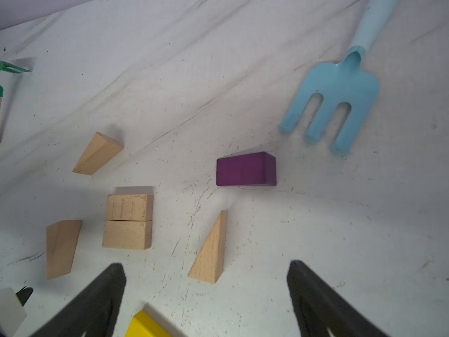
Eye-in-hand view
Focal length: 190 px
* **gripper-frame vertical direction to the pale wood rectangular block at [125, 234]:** down
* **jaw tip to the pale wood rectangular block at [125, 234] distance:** 6.3 in
